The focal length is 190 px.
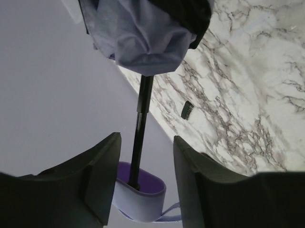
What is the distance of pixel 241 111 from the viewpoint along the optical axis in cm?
36.4

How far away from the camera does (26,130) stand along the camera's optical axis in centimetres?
57.0

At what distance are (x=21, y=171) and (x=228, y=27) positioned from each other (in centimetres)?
65.0

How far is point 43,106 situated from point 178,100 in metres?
0.43

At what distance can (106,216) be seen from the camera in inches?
4.13

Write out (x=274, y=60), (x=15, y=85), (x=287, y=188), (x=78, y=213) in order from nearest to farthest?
(x=287, y=188), (x=78, y=213), (x=274, y=60), (x=15, y=85)

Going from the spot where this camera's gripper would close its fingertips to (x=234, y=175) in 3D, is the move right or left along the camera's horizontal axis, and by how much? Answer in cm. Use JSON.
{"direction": "right", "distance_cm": 3.8}

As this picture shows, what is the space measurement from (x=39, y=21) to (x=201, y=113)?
24.30 inches

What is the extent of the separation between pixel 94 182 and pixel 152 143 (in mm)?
641

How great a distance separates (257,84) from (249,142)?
0.495ft

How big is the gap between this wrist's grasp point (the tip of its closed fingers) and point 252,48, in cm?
22.8

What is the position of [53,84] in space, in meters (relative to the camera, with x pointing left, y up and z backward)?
(0.333, 0.105, -0.615)

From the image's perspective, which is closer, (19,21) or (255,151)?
(255,151)

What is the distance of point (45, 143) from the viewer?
0.58 m

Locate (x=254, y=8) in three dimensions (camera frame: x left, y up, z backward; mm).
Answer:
(-131, 140, -239)

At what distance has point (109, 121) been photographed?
668 mm

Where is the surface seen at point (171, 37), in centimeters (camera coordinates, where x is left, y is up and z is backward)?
(-0.8, 3.7, -8.7)

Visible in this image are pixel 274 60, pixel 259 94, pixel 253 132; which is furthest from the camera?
pixel 253 132

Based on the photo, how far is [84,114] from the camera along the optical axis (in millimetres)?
639

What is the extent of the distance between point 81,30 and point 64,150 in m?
0.43

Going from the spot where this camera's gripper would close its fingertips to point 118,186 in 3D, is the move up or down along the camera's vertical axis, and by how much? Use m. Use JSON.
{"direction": "down", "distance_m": 0.032}

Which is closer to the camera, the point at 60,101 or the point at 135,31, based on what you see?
the point at 135,31

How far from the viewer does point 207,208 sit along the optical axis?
61mm

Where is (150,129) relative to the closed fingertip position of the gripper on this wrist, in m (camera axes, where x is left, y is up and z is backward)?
(0.007, -0.034, -0.572)

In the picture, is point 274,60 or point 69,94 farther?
point 69,94

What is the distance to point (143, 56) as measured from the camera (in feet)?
0.28

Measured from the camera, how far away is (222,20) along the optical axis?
0.28 meters
